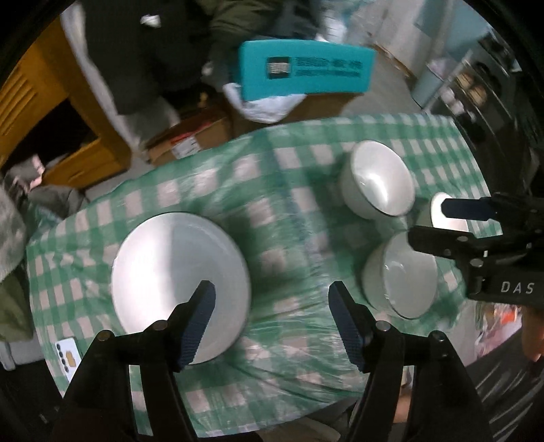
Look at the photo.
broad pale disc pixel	(180, 282)
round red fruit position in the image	no round red fruit in this image
